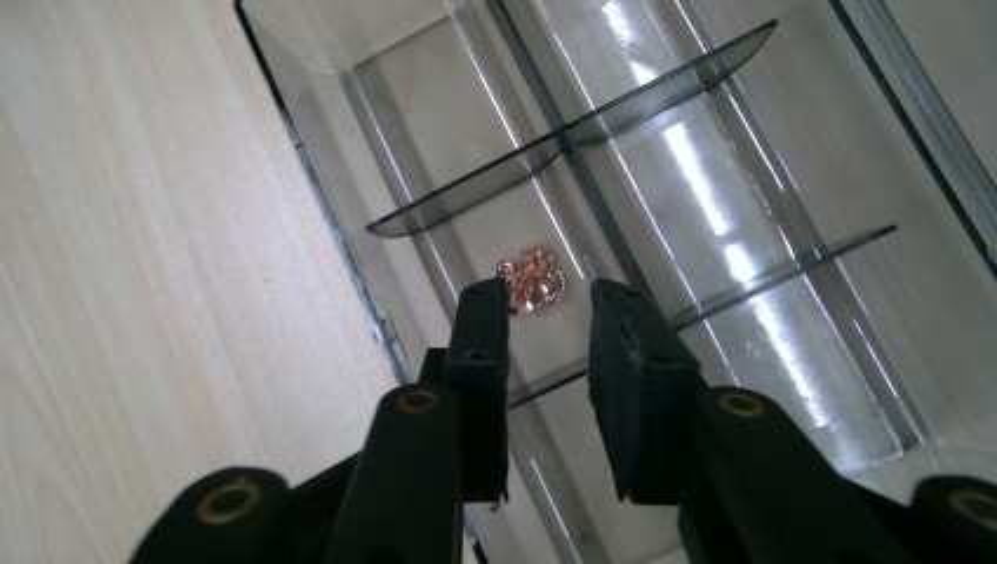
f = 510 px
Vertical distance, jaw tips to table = 4.4 cm
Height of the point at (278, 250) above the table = 0.0 cm
